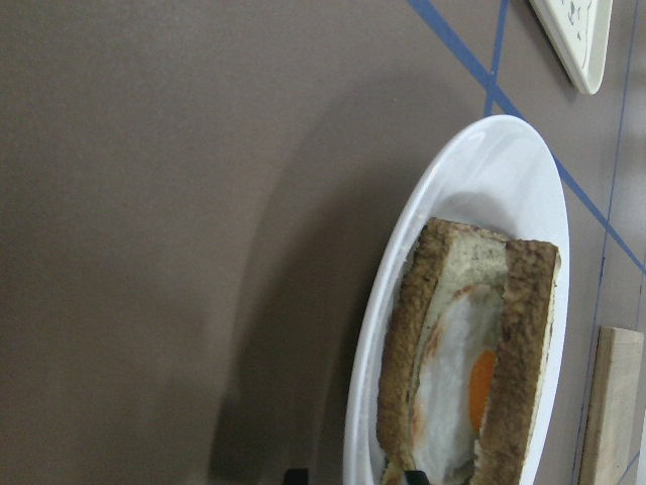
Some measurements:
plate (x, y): (494, 172)
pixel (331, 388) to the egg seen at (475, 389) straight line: 0.062 m
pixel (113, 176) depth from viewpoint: 0.109 m
